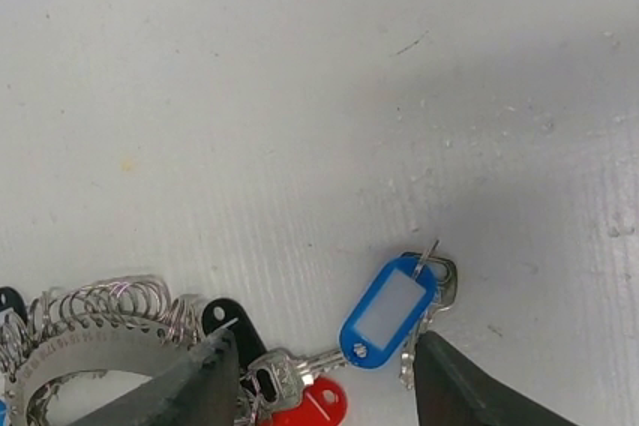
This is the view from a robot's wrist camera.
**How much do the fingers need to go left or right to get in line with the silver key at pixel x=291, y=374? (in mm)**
Left: 15 mm

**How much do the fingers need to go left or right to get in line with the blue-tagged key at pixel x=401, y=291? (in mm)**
Right: 27 mm

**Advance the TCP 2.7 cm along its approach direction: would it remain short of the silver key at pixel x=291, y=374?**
Yes

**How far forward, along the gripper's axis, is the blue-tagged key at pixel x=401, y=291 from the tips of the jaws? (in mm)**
~53 mm

